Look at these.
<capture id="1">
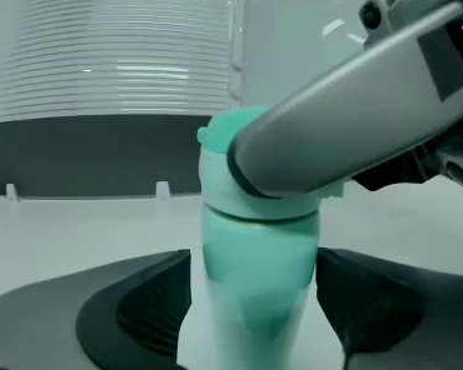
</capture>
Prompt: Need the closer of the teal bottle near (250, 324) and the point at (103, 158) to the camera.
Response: The teal bottle near (250, 324).

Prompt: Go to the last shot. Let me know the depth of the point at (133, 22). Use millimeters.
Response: 435mm.

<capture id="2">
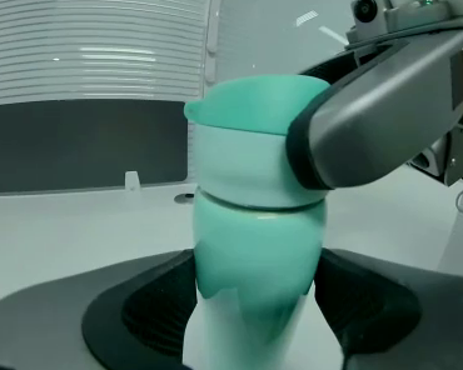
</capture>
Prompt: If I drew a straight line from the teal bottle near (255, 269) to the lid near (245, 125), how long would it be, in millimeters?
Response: 51mm.

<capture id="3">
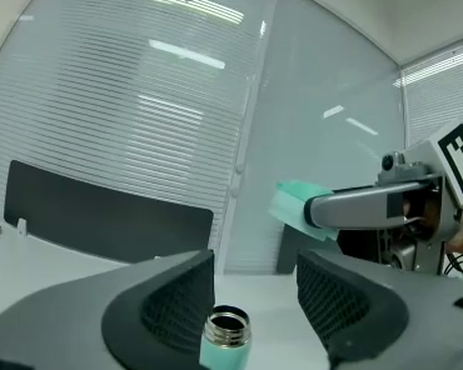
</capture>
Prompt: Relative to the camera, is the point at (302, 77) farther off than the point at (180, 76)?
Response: Yes.

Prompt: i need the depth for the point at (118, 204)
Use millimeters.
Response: 616mm.

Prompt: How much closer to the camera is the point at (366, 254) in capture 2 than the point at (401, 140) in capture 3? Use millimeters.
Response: 782mm.

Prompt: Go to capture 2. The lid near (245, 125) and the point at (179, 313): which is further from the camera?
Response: The point at (179, 313).

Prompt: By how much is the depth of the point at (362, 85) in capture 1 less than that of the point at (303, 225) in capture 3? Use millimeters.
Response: 111mm.

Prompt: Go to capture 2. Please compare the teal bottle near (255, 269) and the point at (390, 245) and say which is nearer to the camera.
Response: The teal bottle near (255, 269).

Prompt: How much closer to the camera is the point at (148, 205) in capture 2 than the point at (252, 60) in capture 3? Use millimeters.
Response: 302mm.

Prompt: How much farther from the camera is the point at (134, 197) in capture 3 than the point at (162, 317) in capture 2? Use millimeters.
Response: 562mm.

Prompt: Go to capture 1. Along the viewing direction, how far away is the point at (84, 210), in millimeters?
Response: 472mm.

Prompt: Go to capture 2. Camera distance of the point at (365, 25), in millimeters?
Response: 77mm.

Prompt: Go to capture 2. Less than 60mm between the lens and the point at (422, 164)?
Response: No.

